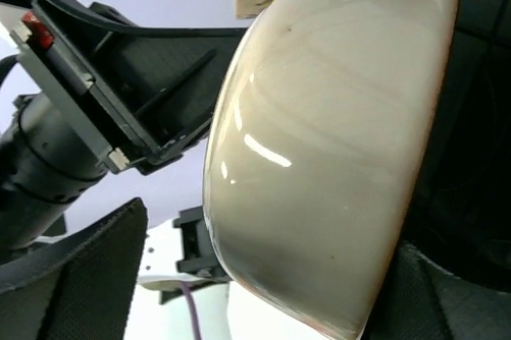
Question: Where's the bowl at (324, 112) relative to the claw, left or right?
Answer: right

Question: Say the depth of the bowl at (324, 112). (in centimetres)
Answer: 10 centimetres

